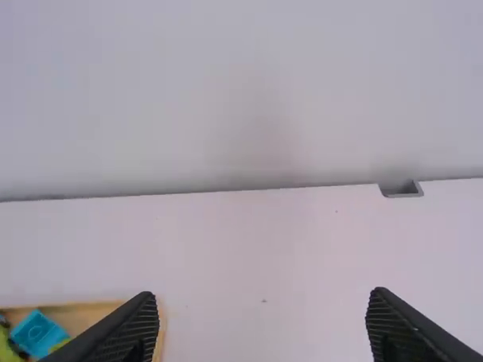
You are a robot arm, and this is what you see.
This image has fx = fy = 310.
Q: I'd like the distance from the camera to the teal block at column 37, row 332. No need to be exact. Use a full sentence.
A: From where the picture was taken, the teal block at column 37, row 332 is about 33 cm away.
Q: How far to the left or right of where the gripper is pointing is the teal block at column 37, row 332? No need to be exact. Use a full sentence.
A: Measured sideways from the fingers, the position of the teal block at column 37, row 332 is 24 cm to the left.
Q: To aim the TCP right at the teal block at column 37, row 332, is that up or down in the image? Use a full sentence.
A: To point right at the teal block at column 37, row 332, the image-frame shift for the gripper is down.
